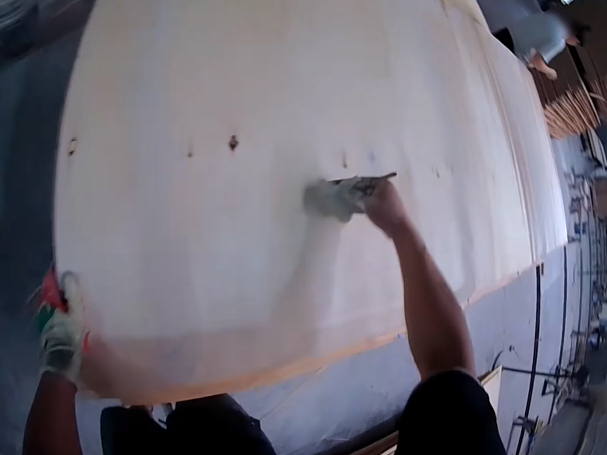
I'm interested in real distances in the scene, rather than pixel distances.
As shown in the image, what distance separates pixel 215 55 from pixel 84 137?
29.7cm

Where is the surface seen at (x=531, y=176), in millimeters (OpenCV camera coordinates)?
(1112, -226, 1193)

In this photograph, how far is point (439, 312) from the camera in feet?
1.33

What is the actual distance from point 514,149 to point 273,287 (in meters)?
1.22

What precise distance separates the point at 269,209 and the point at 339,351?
323 mm

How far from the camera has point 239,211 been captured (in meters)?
0.53

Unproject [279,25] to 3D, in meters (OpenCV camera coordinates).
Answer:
(-0.063, -0.449, 0.582)

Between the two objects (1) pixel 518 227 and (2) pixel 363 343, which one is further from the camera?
(1) pixel 518 227

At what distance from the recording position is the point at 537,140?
1327mm

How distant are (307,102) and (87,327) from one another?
0.58 metres

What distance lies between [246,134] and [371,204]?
25.6 centimetres

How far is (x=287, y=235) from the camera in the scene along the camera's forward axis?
1.841 ft

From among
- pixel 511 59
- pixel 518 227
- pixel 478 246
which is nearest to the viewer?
pixel 478 246

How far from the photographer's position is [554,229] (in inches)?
52.89

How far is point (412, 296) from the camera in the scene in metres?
0.46

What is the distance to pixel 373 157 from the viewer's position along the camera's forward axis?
0.68 metres

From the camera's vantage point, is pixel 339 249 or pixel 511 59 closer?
pixel 339 249

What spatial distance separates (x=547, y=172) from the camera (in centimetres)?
137.4

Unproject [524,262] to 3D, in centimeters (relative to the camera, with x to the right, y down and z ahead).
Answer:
(92.2, 17.0, 105.1)

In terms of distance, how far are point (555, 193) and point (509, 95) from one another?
0.74 meters

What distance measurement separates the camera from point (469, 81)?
97.2 cm

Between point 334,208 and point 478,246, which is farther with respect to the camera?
point 478,246

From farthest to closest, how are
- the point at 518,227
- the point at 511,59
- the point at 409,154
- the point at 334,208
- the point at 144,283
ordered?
1. the point at 511,59
2. the point at 518,227
3. the point at 409,154
4. the point at 334,208
5. the point at 144,283
